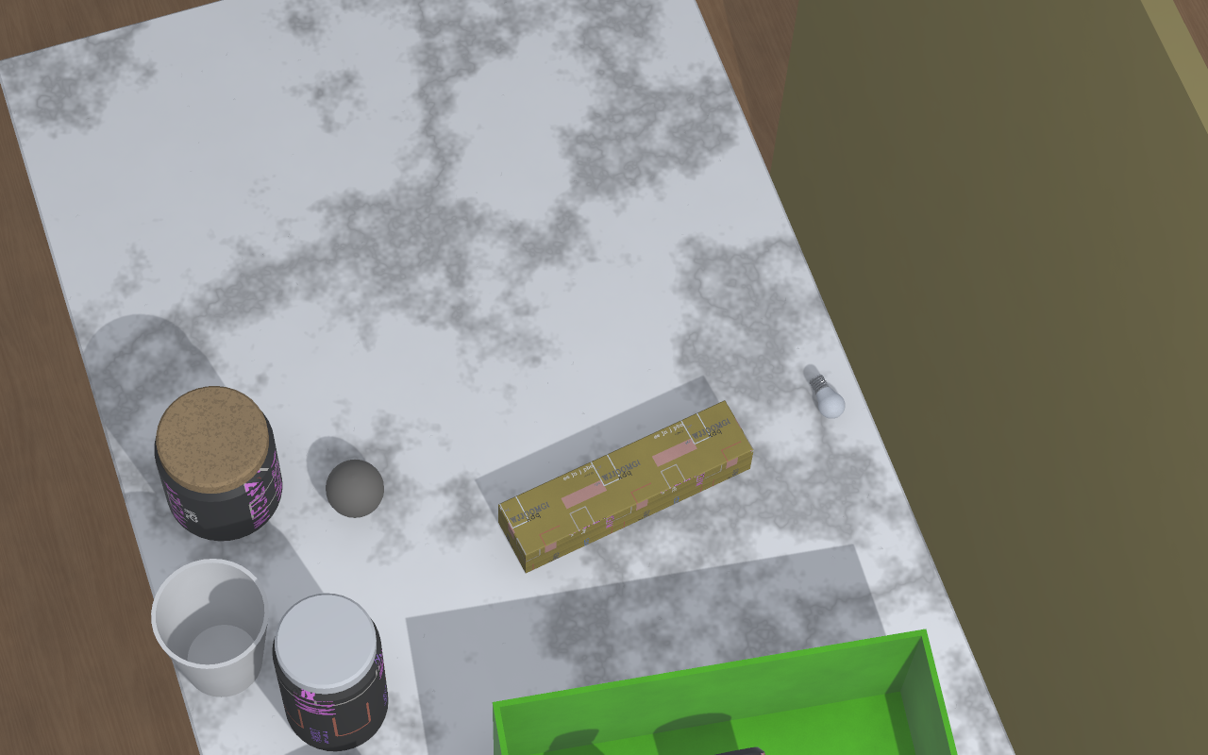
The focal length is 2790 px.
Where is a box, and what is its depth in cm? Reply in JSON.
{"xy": [625, 486], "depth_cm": 203.0}
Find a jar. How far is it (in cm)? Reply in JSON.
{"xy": [330, 672], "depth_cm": 185.9}
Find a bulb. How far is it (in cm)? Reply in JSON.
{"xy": [827, 398], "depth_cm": 208.4}
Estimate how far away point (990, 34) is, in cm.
209.7
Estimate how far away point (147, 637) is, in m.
2.674
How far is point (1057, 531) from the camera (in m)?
2.294
